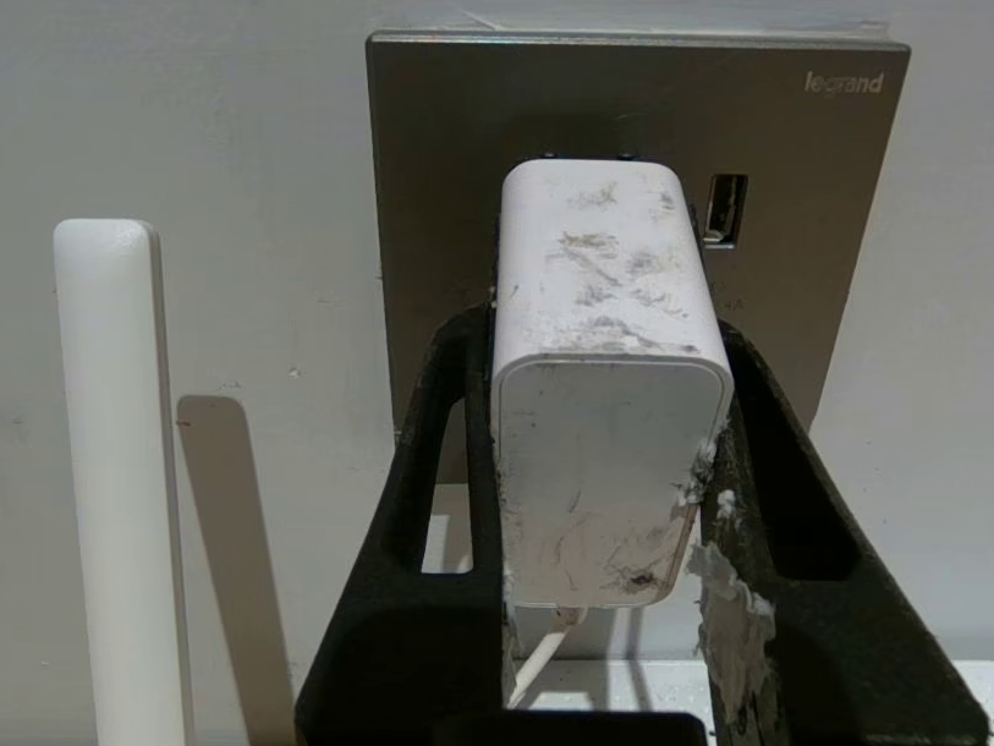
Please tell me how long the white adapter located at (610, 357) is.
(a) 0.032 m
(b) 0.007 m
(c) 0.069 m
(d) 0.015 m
c
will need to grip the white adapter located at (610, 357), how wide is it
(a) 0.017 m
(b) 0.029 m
b
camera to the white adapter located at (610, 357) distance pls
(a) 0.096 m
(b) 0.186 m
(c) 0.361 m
a
